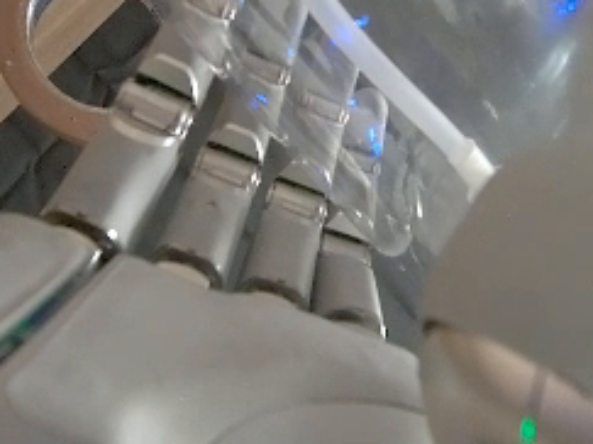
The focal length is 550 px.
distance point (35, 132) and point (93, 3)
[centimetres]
16.7

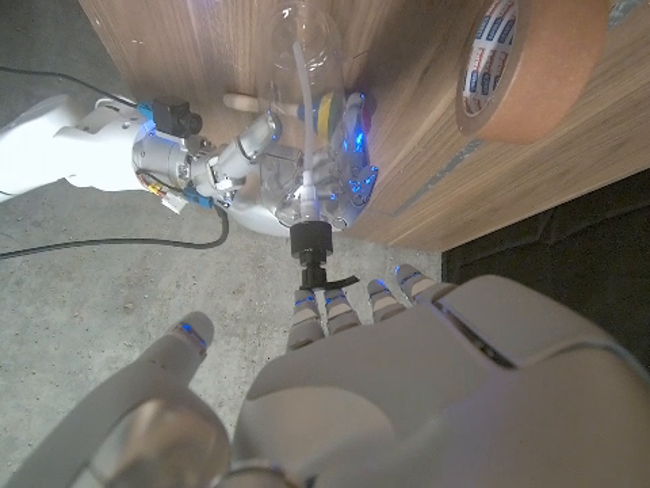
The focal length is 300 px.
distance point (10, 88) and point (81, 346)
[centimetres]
69.2

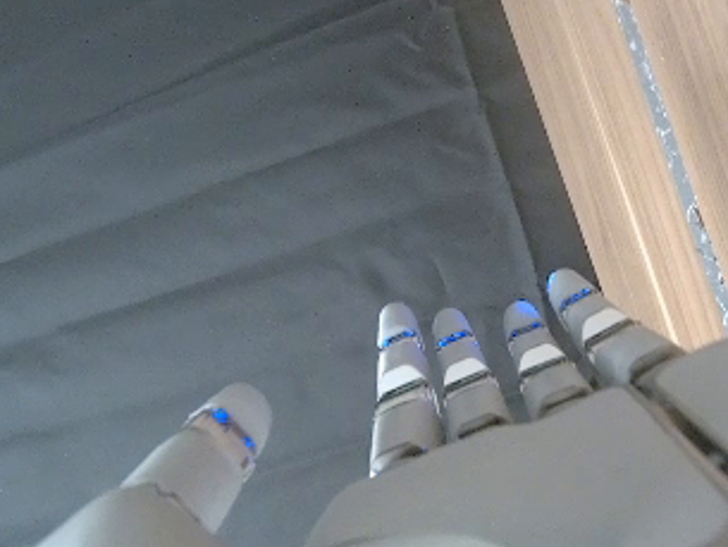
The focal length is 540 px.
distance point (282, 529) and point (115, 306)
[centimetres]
28.6

